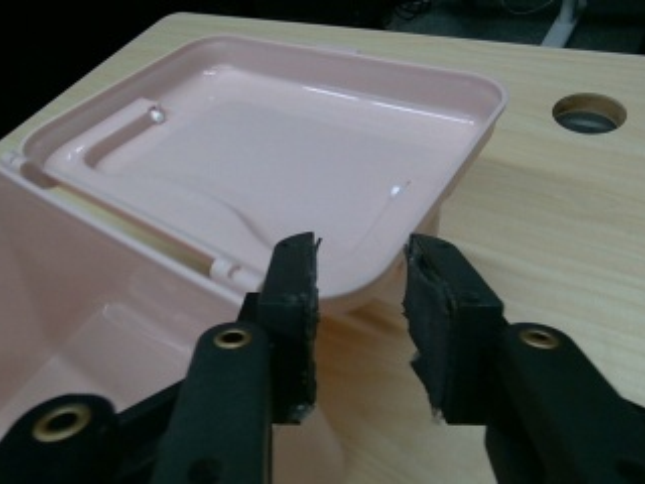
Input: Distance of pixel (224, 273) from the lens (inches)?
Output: 5.2
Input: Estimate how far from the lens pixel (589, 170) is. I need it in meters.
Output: 0.296
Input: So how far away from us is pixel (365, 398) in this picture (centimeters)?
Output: 23.4
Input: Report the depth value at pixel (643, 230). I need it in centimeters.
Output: 26.0
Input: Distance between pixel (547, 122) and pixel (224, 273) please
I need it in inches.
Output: 11.9
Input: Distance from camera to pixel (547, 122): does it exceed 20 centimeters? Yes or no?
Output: yes
